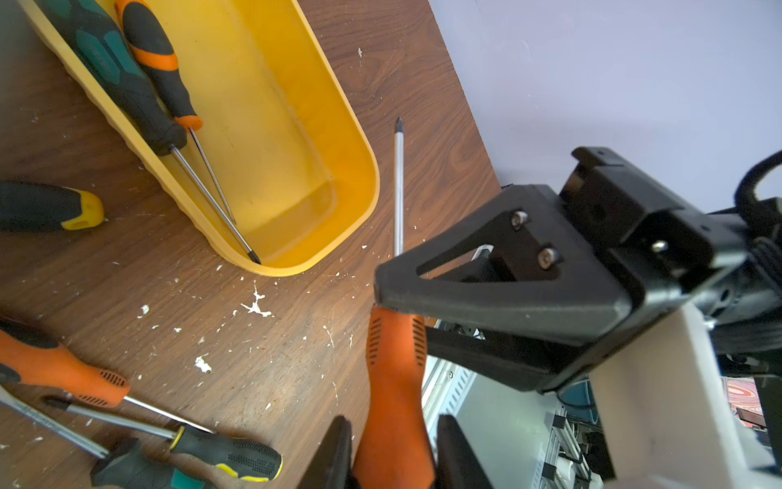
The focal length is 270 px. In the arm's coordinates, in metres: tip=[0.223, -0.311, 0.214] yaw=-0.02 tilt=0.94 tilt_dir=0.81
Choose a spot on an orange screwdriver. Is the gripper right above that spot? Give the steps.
Orange screwdriver: pixel (394, 382)
Spot straight below the gripper: (237, 357)
Gap right in the image: about -0.010 m, after correcting for the viewing angle (in raw pixels, the point is right of the landing spot)
Gap up in the image: about 0.015 m, after correcting for the viewing angle (in raw pixels, the point is below the landing spot)
Image right, in the arm's axes = (cos(yaw), sin(yaw)) = (cos(-0.02), sin(-0.02)) = (1.000, -0.020)
Image up, in the arm's axes = (-sin(yaw), cos(yaw)) = (0.020, 1.000)
Move = gap right * image right + gap up * image up = -0.010 * (1.000, -0.020) + 0.015 * (0.020, 1.000) = (-0.010, 0.015) m
New position = tip + move = (0.223, -0.311) + (-0.010, 0.015) = (0.213, -0.296) m
Length of the move = sqrt((-0.010)^2 + 0.015^2) = 0.018 m
Lined up (within 0.02 m)? 0.018 < 0.02, so yes
